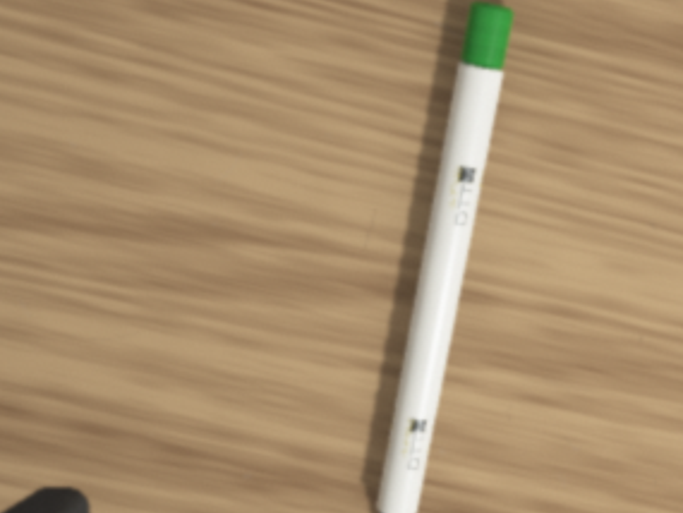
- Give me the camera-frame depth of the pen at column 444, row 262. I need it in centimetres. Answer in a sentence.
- The pen at column 444, row 262 is at a depth of 23.7 cm.
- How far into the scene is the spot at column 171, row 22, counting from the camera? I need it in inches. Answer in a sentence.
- The distance between the lens and the spot at column 171, row 22 is 9.5 in.
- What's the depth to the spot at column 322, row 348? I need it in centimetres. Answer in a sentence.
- In this image, the depth of the spot at column 322, row 348 is roughly 25.8 cm.
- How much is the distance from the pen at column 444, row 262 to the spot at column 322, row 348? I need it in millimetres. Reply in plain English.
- Straight-line distance, the pen at column 444, row 262 to the spot at column 322, row 348: 42 mm.
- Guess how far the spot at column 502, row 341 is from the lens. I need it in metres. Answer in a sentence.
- From the viewpoint of this photo, the spot at column 502, row 341 is 0.251 m away.
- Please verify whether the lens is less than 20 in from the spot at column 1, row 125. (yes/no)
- Yes.
